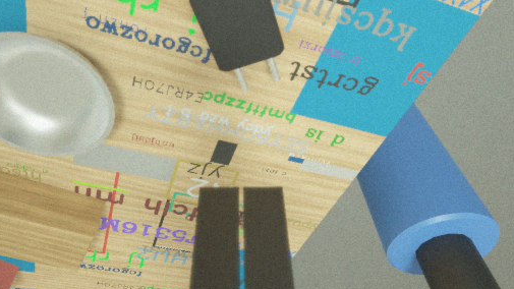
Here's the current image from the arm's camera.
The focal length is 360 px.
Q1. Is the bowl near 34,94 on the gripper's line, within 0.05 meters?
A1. No

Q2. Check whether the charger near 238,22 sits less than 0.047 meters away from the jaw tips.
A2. No

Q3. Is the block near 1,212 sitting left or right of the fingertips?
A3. Left, judging by the image.

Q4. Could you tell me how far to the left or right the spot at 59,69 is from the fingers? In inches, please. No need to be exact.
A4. Close to 4 inches left.

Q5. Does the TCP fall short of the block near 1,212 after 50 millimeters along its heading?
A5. Yes

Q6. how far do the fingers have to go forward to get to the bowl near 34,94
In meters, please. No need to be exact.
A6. 0.11 meters.

